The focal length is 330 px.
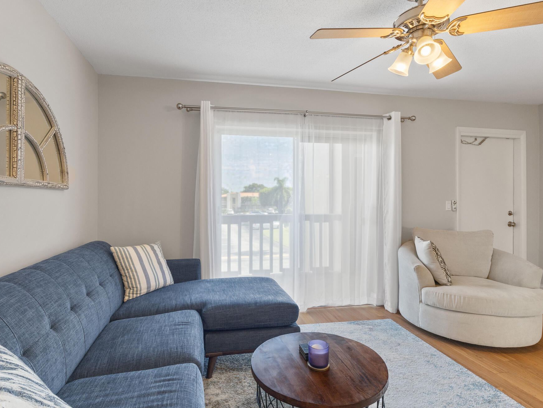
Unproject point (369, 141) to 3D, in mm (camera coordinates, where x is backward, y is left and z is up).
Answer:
(-3697, -1093, 705)

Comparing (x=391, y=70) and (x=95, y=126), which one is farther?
(x=95, y=126)

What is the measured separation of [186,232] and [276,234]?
37.3 inches

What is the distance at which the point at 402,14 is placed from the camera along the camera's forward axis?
1797 millimetres

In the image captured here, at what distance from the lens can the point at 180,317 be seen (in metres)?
2.01

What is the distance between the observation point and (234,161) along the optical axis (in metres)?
3.38

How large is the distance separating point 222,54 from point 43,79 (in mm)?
1365

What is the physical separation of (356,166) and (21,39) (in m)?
3.02

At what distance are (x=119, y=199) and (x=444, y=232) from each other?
3407 mm

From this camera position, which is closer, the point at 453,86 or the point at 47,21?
the point at 47,21

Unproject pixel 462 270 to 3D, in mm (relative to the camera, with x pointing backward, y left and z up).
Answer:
(-3426, -1956, -684)

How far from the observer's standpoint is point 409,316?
3.17 meters

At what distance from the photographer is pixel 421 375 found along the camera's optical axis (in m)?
2.25

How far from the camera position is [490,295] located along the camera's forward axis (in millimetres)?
2710

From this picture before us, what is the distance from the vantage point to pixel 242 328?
2.25m

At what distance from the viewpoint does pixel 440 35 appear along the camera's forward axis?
2.50 m

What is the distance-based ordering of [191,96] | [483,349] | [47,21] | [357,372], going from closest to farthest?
1. [357,372]
2. [47,21]
3. [483,349]
4. [191,96]

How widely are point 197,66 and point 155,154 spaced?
3.11 feet

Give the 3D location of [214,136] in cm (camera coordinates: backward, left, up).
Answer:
(-327, 57, 68)

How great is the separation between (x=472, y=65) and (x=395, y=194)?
1378 mm

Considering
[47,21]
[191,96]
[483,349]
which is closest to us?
[47,21]

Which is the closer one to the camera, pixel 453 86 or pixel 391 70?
pixel 391 70

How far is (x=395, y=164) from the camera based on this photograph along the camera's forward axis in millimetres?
3615
